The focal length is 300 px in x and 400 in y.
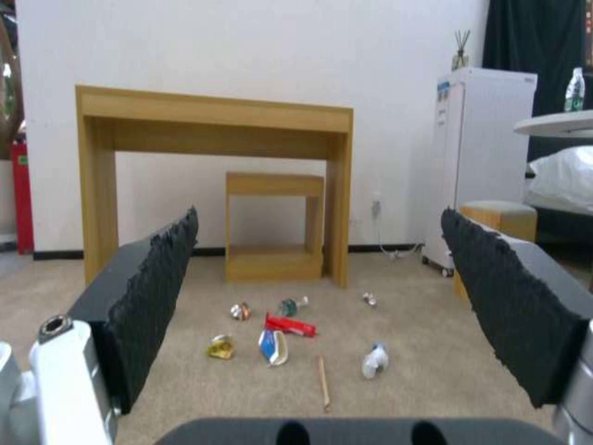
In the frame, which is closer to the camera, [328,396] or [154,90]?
[328,396]

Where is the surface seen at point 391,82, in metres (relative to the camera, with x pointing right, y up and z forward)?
(0.736, 0.820, 2.282)

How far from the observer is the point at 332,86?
7.186 ft

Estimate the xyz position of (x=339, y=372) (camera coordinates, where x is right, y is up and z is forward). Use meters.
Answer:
(0.146, -0.389, 1.018)

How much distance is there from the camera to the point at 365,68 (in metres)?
2.228

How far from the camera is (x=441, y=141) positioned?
1963 mm

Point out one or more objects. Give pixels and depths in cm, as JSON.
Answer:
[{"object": "red wrapper", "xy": [290, 324], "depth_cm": 122.0}, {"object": "wooden stick", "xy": [323, 381], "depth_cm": 94.3}, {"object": "white fridge", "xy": [479, 161], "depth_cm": 185.0}]

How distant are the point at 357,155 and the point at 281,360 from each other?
5.082 ft

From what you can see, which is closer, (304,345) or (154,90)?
(304,345)

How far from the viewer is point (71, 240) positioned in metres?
1.906

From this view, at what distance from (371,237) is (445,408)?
60.23 inches

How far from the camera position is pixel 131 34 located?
6.187 ft

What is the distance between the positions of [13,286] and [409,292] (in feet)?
6.935

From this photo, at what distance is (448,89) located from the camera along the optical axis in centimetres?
190.5

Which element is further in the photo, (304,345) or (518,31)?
(518,31)

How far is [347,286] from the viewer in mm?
1706

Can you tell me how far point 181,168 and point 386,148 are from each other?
5.045 feet

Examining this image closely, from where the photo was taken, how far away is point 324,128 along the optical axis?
62.39 inches
